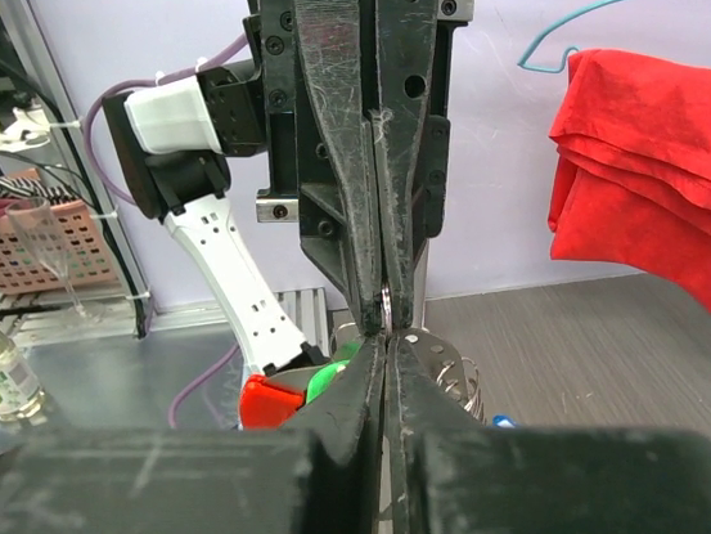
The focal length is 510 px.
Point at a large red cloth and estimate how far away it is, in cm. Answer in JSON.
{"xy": [684, 182], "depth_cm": 55.0}
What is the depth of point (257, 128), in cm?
29.5
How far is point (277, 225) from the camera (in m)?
0.81
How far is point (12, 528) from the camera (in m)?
0.03
